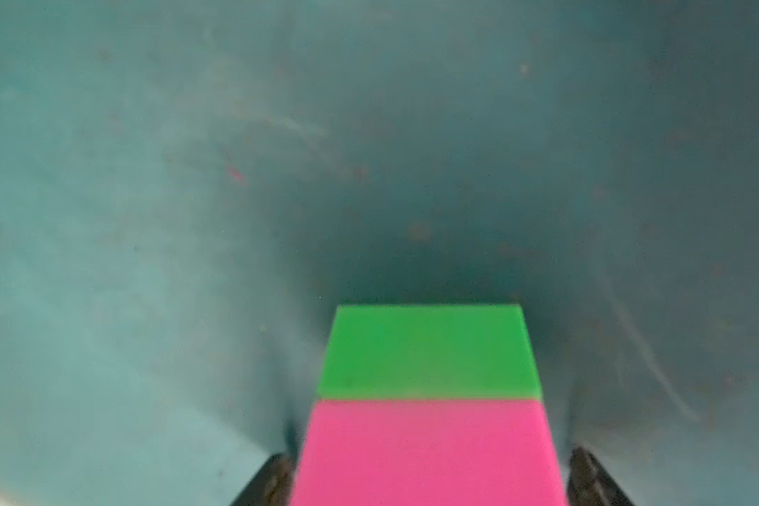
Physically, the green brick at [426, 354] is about 3.2 centimeters in length.
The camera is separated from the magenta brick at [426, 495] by 5.7 centimeters.
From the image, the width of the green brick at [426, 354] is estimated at 1.5 centimeters.
